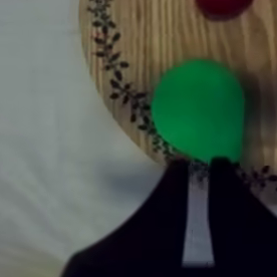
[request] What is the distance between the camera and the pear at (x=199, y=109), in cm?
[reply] 26 centimeters
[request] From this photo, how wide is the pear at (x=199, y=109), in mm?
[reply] 66 millimeters
